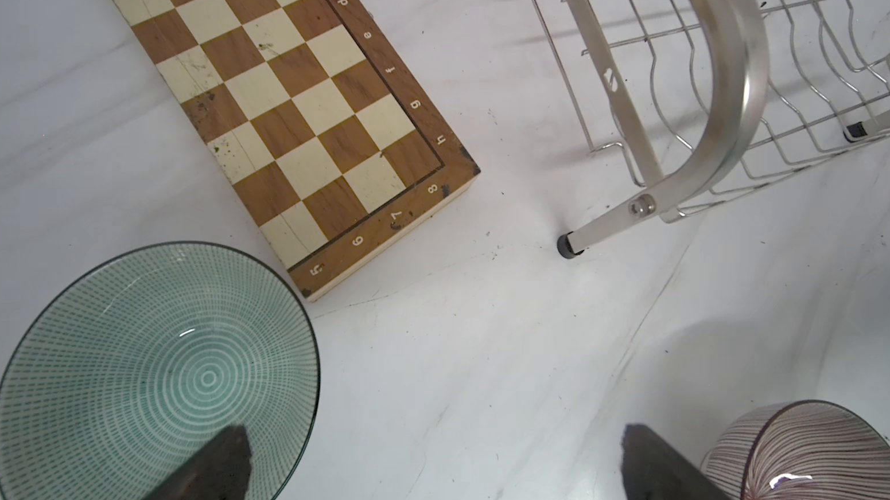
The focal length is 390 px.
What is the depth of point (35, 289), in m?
0.200
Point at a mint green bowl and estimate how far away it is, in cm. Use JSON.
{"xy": [172, 346], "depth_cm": 19.1}
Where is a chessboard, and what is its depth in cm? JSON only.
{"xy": [337, 149], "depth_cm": 21.8}
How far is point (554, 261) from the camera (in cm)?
26.2
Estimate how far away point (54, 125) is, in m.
0.220
